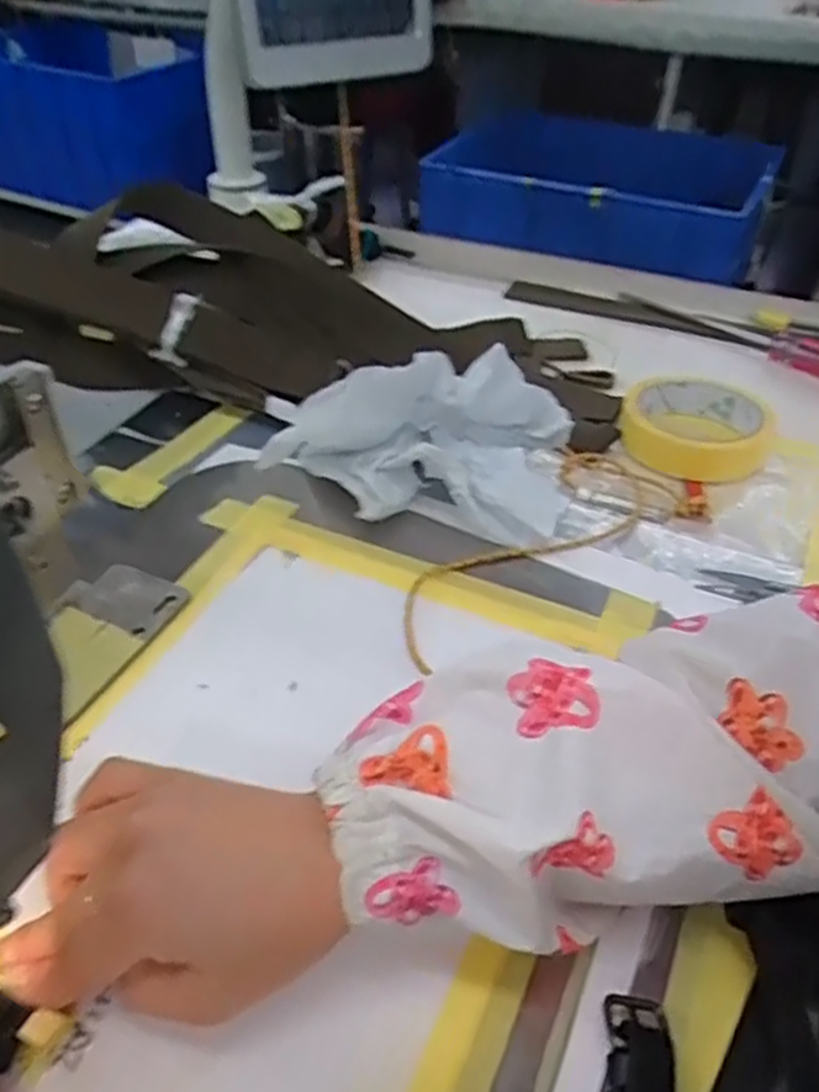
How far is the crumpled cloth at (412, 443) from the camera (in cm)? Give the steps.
Edge pixels: (260, 453), (566, 505)
Physical size ≈ 17.5 cm
Apparent size = sqrt((566 - 260)^2 + (505 - 453)^2) = 310 px
Focal length ≈ 850 px
Depth = focal length * physical size / apparent size = 850 * 17.5 / 310 = 48.0 cm
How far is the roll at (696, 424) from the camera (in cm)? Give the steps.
Edge pixels: (619, 419), (774, 442)
Physical size ≈ 10.4 cm
Apparent size = sqrt((774 - 619)^2 + (442 - 419)^2) = 157 px
Depth = focal length * physical size / apparent size = 850 * 10.4 / 157 = 56.3 cm
